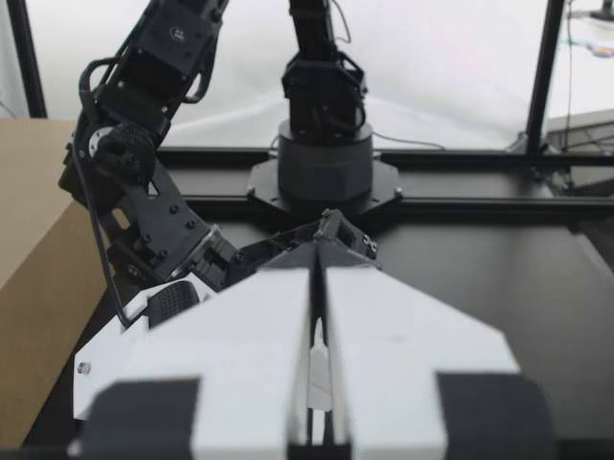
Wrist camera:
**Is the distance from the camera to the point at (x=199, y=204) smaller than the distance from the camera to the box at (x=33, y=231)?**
no

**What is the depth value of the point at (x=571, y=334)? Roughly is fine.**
about 56 centimetres

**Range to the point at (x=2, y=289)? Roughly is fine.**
about 42 centimetres

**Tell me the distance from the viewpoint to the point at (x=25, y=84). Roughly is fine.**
about 84 centimetres

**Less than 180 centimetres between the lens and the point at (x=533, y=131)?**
yes

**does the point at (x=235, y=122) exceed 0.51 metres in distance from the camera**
yes

